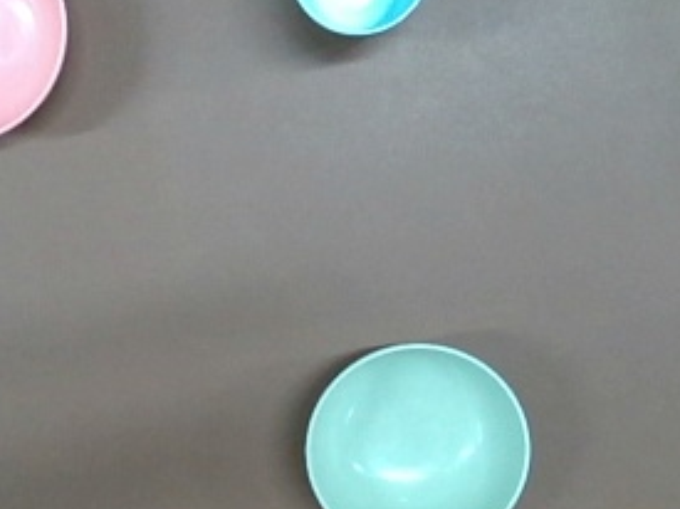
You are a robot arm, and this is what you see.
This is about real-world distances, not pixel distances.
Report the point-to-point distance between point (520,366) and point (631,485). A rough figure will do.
approx. 4 inches
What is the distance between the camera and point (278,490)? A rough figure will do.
approx. 25 inches
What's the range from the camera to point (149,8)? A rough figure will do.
approx. 24 inches
